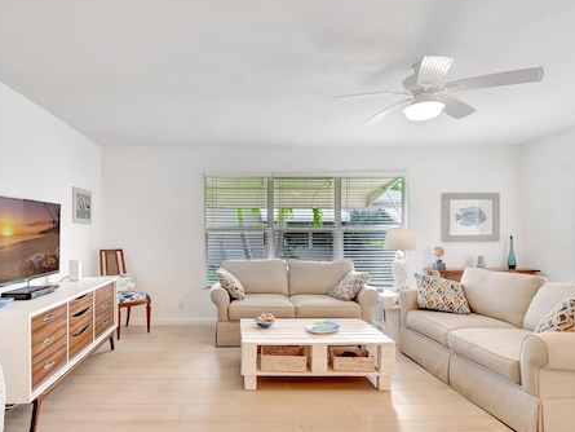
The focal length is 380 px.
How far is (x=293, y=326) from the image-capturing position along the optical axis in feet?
11.8

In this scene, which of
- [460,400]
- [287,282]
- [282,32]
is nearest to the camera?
[282,32]

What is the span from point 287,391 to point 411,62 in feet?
8.68

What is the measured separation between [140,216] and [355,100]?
3.25 metres

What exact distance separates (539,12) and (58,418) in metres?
3.85

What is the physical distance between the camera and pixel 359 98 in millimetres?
3585

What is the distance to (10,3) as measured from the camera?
6.28ft

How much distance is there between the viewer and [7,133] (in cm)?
297

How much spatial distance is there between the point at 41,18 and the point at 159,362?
2.96m

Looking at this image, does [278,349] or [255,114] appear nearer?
[278,349]

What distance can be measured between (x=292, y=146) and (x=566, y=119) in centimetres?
303

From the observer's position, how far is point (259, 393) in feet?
9.79

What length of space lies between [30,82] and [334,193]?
390 centimetres

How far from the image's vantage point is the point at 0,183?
2.84m

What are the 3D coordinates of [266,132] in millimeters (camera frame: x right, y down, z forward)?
(-268, -989, 4649)

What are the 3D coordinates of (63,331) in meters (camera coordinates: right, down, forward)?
(-1.69, 0.87, 2.67)

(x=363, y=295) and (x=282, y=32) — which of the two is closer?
(x=282, y=32)

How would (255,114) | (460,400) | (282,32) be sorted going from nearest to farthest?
(282,32)
(460,400)
(255,114)

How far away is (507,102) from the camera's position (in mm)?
3938

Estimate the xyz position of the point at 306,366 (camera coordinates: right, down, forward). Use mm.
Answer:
(151, 1264, 3191)

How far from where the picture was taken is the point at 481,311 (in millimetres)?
3902

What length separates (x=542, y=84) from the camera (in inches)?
137

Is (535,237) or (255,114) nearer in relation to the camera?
(255,114)
